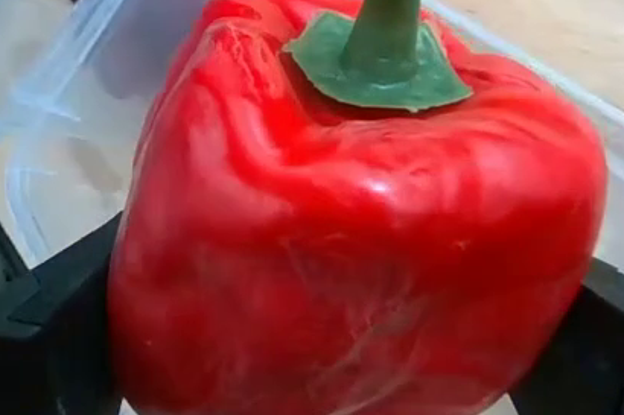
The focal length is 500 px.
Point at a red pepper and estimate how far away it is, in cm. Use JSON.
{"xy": [355, 209], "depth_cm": 5.9}
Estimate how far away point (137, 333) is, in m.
0.071
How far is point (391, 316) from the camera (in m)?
0.064
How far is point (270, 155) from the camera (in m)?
0.063
